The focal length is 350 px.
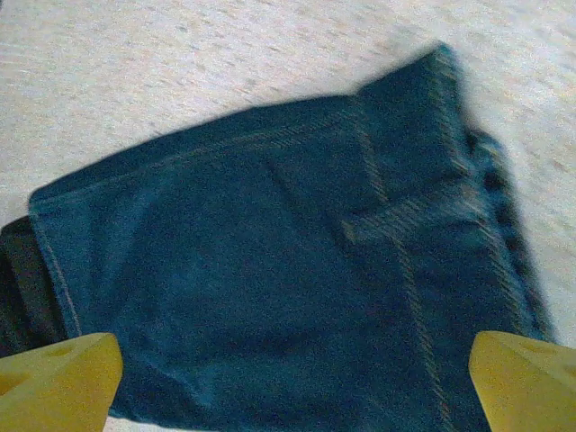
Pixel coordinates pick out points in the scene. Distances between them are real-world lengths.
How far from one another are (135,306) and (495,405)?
0.32 m

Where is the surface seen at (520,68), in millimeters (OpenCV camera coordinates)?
(93, -61, 141)

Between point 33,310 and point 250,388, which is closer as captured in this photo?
point 250,388

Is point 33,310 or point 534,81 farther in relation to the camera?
point 33,310

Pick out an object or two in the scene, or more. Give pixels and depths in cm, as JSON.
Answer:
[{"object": "denim", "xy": [288, 270], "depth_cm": 21.5}]

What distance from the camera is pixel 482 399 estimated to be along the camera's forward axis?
89 millimetres

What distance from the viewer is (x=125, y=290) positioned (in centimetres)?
33.4

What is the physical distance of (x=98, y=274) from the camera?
358 mm

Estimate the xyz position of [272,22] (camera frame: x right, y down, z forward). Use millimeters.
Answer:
(-10, -114, 203)

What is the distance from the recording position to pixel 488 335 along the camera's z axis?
8.6 centimetres

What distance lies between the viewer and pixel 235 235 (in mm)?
235

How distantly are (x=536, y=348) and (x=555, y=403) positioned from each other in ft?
0.05

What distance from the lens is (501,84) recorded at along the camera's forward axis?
14.6 centimetres

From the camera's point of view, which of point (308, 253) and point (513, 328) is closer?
point (513, 328)

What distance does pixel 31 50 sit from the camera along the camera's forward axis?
0.39 m

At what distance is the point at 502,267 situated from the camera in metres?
0.14

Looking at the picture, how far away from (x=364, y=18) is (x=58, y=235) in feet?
1.23

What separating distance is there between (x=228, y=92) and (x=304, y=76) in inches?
2.36
